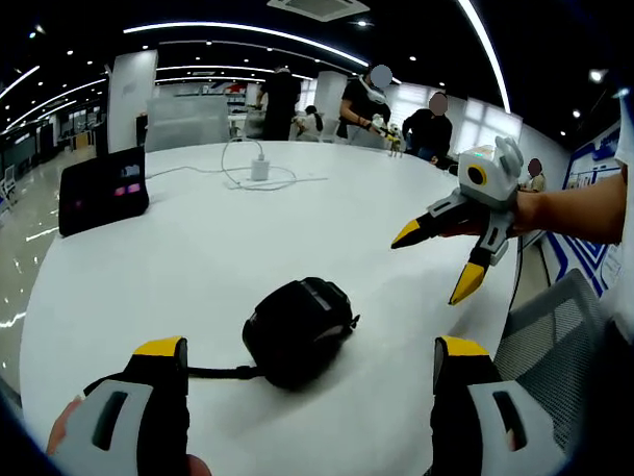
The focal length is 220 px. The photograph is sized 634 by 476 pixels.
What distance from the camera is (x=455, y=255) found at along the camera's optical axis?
399mm

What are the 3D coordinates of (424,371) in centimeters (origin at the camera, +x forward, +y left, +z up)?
(18.4, -11.5, -14.3)

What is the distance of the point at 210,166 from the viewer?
24.27 inches

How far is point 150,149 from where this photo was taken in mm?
783

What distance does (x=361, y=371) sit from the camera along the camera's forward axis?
0.601 feet

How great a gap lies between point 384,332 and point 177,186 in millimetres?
537

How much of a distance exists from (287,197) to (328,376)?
0.390m

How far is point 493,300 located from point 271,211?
45.6 cm

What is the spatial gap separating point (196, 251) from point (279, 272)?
12.8 cm

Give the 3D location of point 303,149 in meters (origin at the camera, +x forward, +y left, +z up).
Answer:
(1.003, 0.065, 0.426)

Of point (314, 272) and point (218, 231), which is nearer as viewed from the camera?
point (314, 272)

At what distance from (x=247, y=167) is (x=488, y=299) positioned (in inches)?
28.20

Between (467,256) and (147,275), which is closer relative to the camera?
(147,275)

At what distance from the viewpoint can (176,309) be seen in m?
0.200

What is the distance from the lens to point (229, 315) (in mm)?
214

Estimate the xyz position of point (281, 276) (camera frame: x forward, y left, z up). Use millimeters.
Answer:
(280, 46, -50)

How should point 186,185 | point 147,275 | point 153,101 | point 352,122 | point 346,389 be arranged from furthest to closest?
point 352,122
point 153,101
point 186,185
point 147,275
point 346,389

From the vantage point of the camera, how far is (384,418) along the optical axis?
5.55 inches

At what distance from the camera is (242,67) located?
4442 millimetres

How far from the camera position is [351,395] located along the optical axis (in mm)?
161

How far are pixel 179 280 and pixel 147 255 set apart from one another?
0.085 m

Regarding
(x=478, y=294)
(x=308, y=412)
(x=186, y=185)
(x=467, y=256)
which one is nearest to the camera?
(x=308, y=412)

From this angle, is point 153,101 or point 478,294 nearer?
point 478,294
